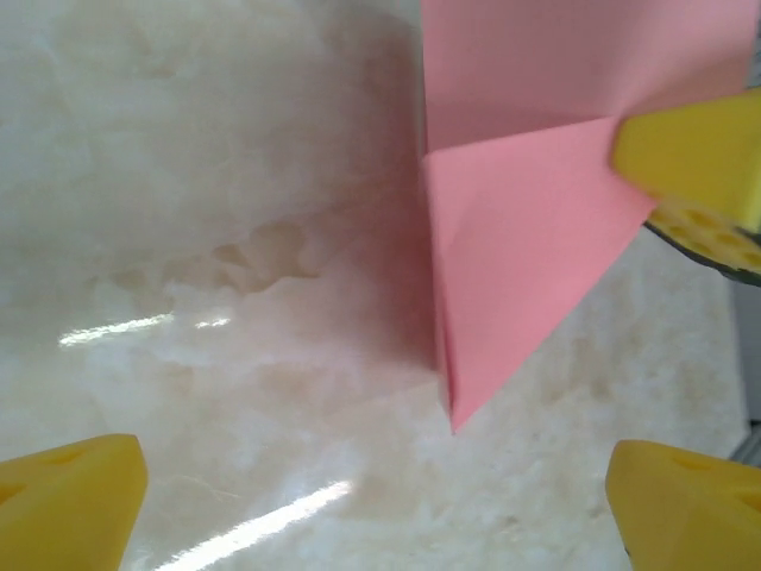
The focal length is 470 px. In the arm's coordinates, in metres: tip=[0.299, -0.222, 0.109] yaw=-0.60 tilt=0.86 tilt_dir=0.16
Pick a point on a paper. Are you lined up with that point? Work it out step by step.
Paper: pixel (532, 80)
Going straight down, the gripper lands at: (197, 401)
Offset right in the image ≈ 0.044 m
Offset up in the image ≈ 0.093 m
Image right, in the arm's axes = (cos(yaw), sin(yaw)) = (cos(-0.60), sin(-0.60)) = (0.825, -0.565)
Image up, in the arm's axes = (-sin(yaw), cos(yaw)) = (0.565, 0.825)
Move = offset right × image right + offset up × image up = 0.044 × (0.825, -0.565) + 0.093 × (0.565, 0.825) = (0.089, 0.052) m
New position = tip + move = (0.299, -0.222) + (0.089, 0.052) = (0.388, -0.170) m
Distance to move = √(0.089² + 0.052²) = 0.103 m
Lined up (within 0.02 m)? 0.103 ≥ 0.02, so no
